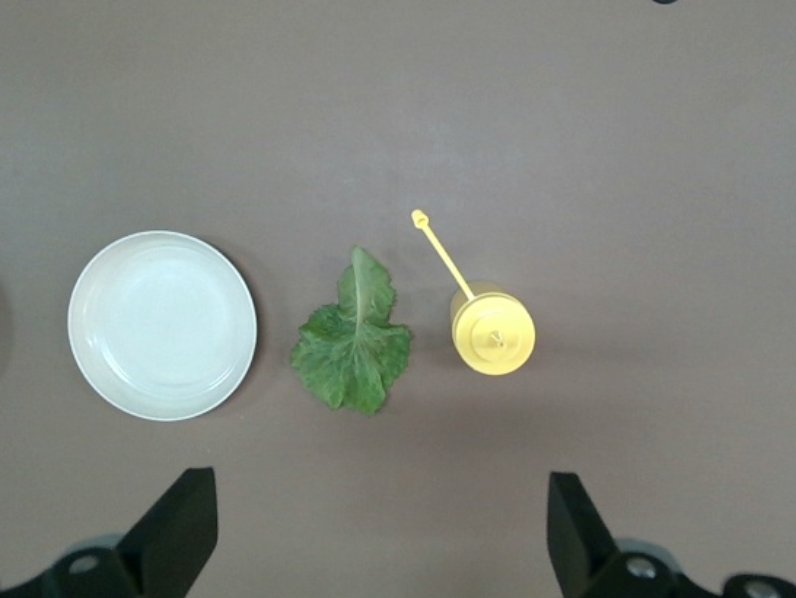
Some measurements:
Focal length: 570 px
**Along the direction of approach, how far does the green lettuce leaf lie ahead of the tips? Use a full sentence.**
The fingertips would draw even with the green lettuce leaf after a forward move of 41.5 cm.

**Which side of the fingers is the green lettuce leaf on, and how far over? Use a full sentence.**
Measured sideways from the fingers, the position of the green lettuce leaf is 6.3 cm left.

